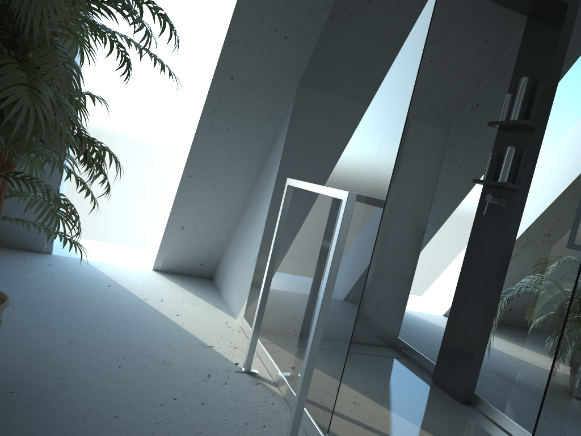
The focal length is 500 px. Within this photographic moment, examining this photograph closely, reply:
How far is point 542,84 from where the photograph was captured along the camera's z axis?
2.34m

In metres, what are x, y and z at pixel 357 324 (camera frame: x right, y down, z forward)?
(0.40, 0.64, 3.03)

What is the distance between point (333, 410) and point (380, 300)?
4.84ft

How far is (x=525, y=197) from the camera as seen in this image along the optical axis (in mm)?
2366

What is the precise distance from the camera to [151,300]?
2888mm

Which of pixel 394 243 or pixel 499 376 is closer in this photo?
pixel 499 376

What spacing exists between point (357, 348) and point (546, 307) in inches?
44.3

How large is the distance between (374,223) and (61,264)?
92.1 inches

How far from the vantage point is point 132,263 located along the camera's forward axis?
363 cm

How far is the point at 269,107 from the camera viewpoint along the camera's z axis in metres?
2.78

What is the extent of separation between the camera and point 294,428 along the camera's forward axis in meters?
1.61

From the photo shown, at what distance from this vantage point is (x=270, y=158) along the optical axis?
2914 millimetres

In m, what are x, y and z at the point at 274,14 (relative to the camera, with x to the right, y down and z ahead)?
(-0.08, -0.98, 2.43)

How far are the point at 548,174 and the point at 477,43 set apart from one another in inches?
32.8

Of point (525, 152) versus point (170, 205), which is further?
point (170, 205)

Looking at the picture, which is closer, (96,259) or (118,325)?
(118,325)

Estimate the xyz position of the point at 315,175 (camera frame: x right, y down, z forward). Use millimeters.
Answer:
(110, -184, 2191)

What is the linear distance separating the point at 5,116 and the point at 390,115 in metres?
1.13

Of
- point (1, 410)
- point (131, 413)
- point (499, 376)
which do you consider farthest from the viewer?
point (499, 376)

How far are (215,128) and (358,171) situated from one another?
1.28m

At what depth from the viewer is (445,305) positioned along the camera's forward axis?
2.77 meters

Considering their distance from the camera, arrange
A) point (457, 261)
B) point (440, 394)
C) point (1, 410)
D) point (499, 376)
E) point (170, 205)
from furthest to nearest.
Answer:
point (170, 205)
point (457, 261)
point (440, 394)
point (499, 376)
point (1, 410)

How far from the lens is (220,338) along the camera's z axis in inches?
99.9
